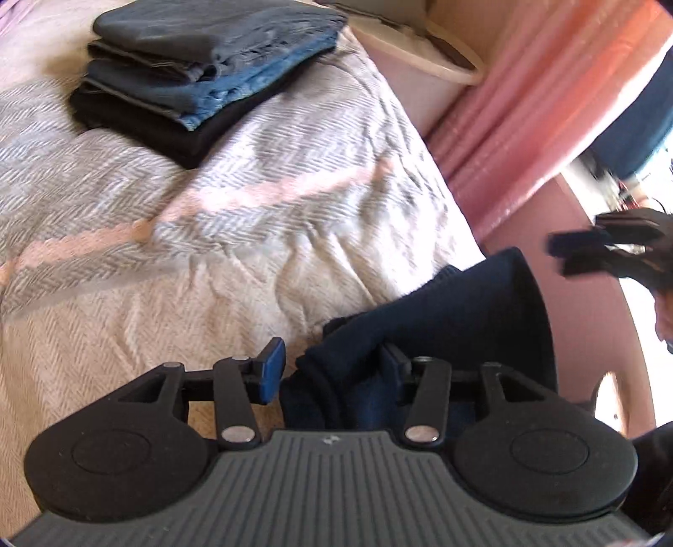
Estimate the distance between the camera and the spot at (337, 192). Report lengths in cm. 27.4
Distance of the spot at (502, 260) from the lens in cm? 18.1
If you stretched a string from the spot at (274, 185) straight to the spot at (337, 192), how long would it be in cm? 5.7
